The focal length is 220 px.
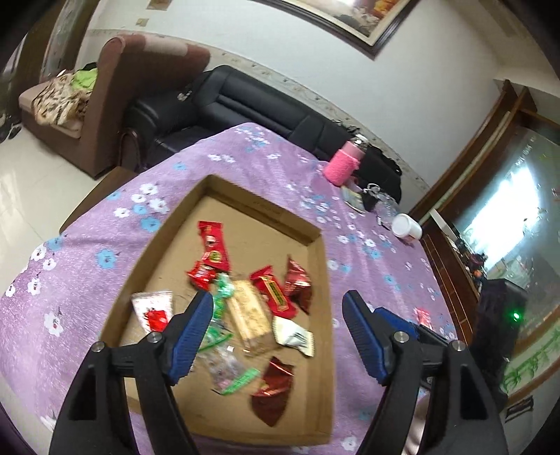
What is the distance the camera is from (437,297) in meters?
0.553

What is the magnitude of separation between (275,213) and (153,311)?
0.233 m

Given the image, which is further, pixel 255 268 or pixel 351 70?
pixel 351 70

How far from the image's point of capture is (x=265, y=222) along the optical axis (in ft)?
1.135

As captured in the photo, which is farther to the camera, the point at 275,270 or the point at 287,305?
the point at 275,270

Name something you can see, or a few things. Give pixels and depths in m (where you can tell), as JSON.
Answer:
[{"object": "long red packet", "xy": [212, 246], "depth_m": 0.238}, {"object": "dark red foil pouch", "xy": [271, 392], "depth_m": 0.144}, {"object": "purple flowered cloth", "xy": [70, 280]}, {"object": "shallow cardboard tray", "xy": [324, 280], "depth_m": 0.287}]

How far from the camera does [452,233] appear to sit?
1209mm

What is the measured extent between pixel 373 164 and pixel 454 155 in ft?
3.352

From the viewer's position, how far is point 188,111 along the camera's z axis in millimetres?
1178

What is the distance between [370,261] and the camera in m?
0.456

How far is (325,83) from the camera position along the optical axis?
1384 mm

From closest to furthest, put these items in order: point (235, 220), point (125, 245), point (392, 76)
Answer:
point (125, 245) → point (235, 220) → point (392, 76)

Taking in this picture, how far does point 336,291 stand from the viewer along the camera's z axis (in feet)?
1.092

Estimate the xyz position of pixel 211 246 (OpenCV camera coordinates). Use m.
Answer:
(-0.075, 0.013, 0.236)

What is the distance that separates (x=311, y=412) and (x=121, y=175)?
82.1 cm

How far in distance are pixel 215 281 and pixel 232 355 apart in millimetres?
82

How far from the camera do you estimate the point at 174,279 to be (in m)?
0.204

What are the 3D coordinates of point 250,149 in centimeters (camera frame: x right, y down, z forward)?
(-7.0, -21.7, 51.3)
